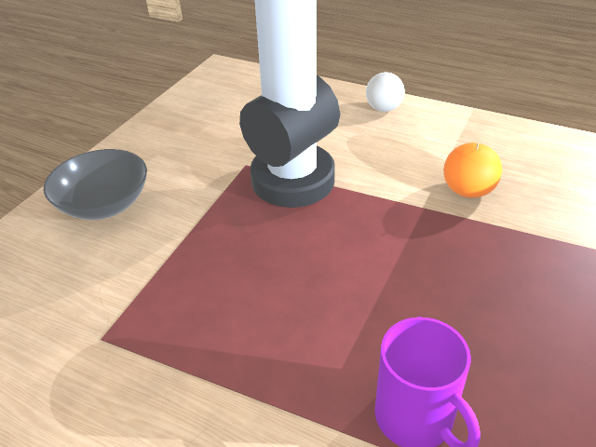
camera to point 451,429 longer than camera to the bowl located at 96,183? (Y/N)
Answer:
N
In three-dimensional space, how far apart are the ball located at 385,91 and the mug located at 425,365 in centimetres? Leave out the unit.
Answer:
53.1
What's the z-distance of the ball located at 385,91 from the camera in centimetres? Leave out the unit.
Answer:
98.1
